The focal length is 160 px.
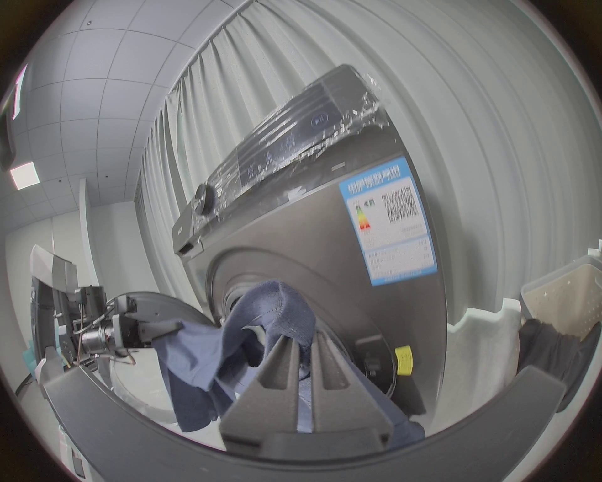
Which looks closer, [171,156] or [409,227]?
[409,227]

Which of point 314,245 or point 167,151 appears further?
point 167,151

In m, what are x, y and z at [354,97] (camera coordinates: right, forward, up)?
(0.048, 0.116, 0.132)

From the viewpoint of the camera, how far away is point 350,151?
137mm

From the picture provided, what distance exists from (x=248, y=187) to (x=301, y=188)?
74mm

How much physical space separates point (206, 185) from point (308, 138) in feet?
0.651

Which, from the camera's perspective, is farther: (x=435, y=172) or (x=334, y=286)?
(x=435, y=172)

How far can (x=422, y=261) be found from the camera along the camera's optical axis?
0.128 m

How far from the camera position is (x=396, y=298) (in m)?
0.148

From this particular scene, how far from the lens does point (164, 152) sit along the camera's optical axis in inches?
51.21

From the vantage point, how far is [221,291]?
0.348 meters

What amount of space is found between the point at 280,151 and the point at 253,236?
0.390 feet

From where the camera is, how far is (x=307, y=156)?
0.151 m

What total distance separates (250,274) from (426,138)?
29.69 inches

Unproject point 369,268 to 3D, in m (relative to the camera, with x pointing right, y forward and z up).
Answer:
(0.068, 0.156, -0.028)

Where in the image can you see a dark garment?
[552,352]

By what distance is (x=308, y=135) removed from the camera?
145mm

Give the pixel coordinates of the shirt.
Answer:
(276,308)

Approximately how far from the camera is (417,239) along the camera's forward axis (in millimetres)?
127
